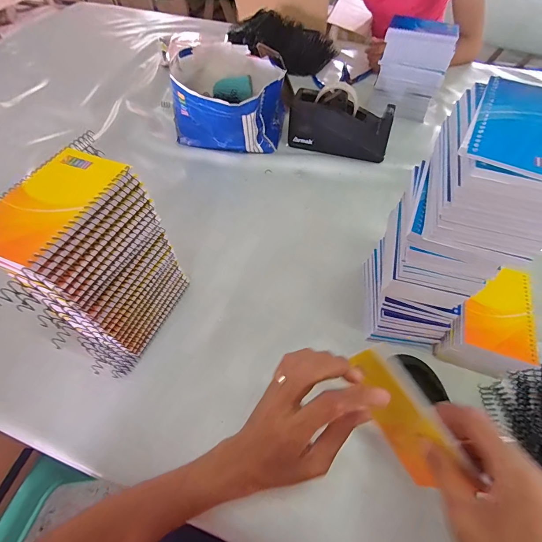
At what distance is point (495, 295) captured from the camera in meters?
0.411

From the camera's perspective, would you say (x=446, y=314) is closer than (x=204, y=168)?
Yes

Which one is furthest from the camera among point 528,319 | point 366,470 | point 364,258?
point 364,258

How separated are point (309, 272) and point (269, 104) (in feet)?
1.099

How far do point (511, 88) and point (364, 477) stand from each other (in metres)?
0.397

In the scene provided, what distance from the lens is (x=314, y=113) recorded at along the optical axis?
61.6 centimetres

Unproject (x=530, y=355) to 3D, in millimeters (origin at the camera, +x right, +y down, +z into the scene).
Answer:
(297, 97, 362)

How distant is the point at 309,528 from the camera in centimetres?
32.5

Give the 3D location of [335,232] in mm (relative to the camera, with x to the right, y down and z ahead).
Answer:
(110, -64, 534)

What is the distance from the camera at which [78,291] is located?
296mm

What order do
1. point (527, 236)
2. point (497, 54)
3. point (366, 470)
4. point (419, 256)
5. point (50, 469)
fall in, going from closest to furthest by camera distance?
point (527, 236)
point (419, 256)
point (366, 470)
point (50, 469)
point (497, 54)

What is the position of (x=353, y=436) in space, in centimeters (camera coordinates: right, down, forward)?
(9.4, 18.9, 36.1)

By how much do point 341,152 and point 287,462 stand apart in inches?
22.63

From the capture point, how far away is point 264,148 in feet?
2.082

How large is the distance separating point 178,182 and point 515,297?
560 millimetres

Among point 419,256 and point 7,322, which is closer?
point 419,256

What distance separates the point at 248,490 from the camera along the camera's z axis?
0.276 m

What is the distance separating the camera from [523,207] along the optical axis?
0.230 metres

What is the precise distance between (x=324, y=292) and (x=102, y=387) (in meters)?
0.324

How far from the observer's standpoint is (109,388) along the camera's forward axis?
0.392 meters

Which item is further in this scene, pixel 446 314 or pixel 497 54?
pixel 497 54

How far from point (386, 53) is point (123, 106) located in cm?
59.7

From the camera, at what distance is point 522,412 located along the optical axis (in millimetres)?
370
